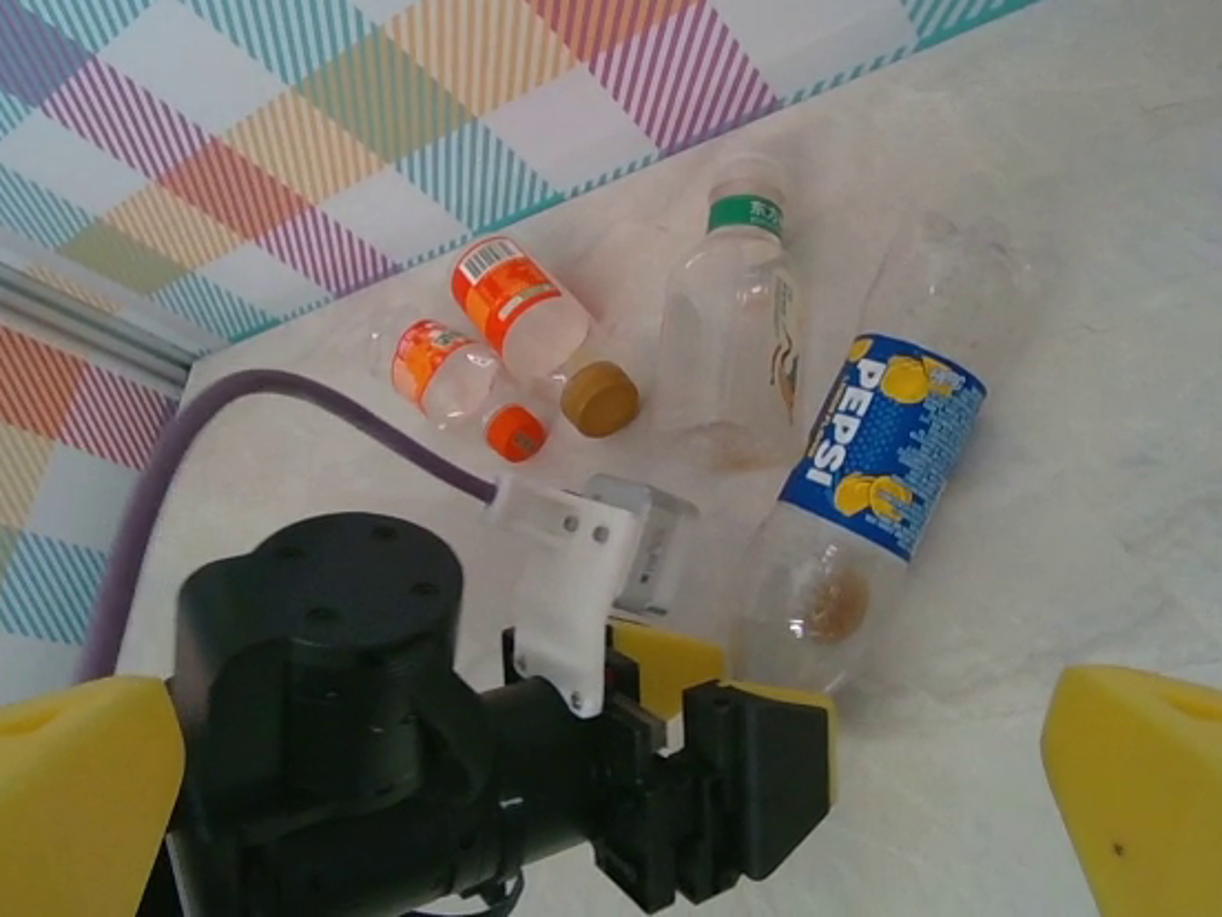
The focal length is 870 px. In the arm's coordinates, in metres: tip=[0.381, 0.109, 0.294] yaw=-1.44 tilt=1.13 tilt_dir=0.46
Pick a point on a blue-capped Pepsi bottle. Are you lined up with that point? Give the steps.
Blue-capped Pepsi bottle: pixel (833, 550)
Where the gripper would land if lowered vertically: (1089, 864)
Gap right in the picture ≈ -0.052 m
Gap up in the picture ≈ 0.107 m
Picture right, in the arm's axes = (cos(yaw), sin(yaw)) = (cos(-1.44), sin(-1.44)) = (0.130, -0.991)
Picture up, in the arm's axes = (-sin(yaw), cos(yaw)) = (0.991, 0.130)
Move = gap right × picture right + gap up × picture up = -0.052 × (0.130, -0.991) + 0.107 × (0.991, 0.130) = (0.099, 0.065) m
Goal = tip + move = (0.381, 0.109) + (0.099, 0.065) = (0.480, 0.174) m
Distance to move = √(0.099² + 0.065²) = 0.118 m
Lined up (within 0.02 m)? 0.118 ≥ 0.02, so no
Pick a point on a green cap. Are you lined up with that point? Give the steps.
Green cap: pixel (744, 209)
Where the gripper would land if lowered vertically: (1089, 864)
Gap right in the picture ≈ -0.067 m
Gap up in the picture ≈ 0.292 m
Picture right, in the arm's axes = (cos(yaw), sin(yaw)) = (cos(-1.44), sin(-1.44)) = (0.130, -0.991)
Picture up, in the arm's axes = (-sin(yaw), cos(yaw)) = (0.991, 0.130)
Move = gap right × picture right + gap up × picture up = -0.067 × (0.130, -0.991) + 0.292 × (0.991, 0.130) = (0.281, 0.104) m
Goal = tip + move = (0.381, 0.109) + (0.281, 0.104) = (0.662, 0.213) m
Distance to move = √(0.281² + 0.104²) = 0.300 m
Lined up (within 0.02 m)? 0.300 ≥ 0.02, so no
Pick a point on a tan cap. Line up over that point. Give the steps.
Tan cap: pixel (601, 395)
Where the gripper would land if lowered vertically: (1089, 864)
Gap right in the picture ≈ -0.168 m
Gap up in the picture ≈ 0.226 m
Picture right, in the arm's axes = (cos(yaw), sin(yaw)) = (cos(-1.44), sin(-1.44)) = (0.130, -0.991)
Picture up, in the arm's axes = (-sin(yaw), cos(yaw)) = (0.991, 0.130)
Move = gap right × picture right + gap up × picture up = -0.168 × (0.130, -0.991) + 0.226 × (0.991, 0.130) = (0.202, 0.196) m
Goal = tip + move = (0.381, 0.109) + (0.202, 0.196) = (0.583, 0.305) m
Distance to move = √(0.202² + 0.196²) = 0.281 m
Already lined up (within 0.02 m)? 0.281 ≥ 0.02, so no
